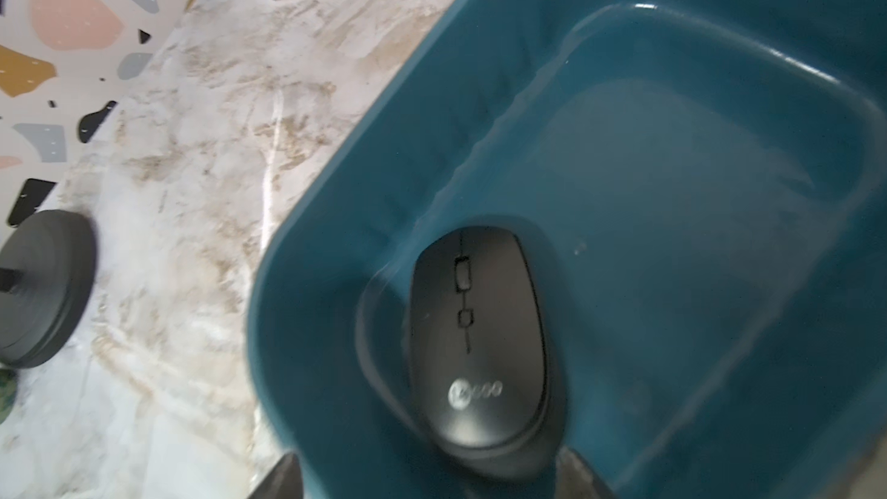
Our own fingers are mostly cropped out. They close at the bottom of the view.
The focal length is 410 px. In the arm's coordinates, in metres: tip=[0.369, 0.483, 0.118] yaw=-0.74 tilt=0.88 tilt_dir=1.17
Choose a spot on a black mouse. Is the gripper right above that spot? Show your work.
Black mouse: pixel (485, 372)
Spot straight below the gripper: (491, 450)
Error right in the picture ≈ 0.000 m
Error up in the picture ≈ 0.025 m
Picture right, in the arm's axes = (cos(yaw), sin(yaw)) = (cos(-0.74), sin(-0.74)) = (0.738, -0.674)
Picture up, in the arm's axes = (-sin(yaw), cos(yaw)) = (0.674, 0.738)
Move = error right × picture right + error up × picture up = 0.000 × (0.738, -0.674) + 0.025 × (0.674, 0.738) = (0.017, 0.018) m
Goal = tip + move = (0.369, 0.483) + (0.017, 0.018) = (0.386, 0.501) m
Distance to move = √(0.017² + 0.018²) = 0.025 m
Lined up (within 0.02 m)? 0.025 ≥ 0.02, so no
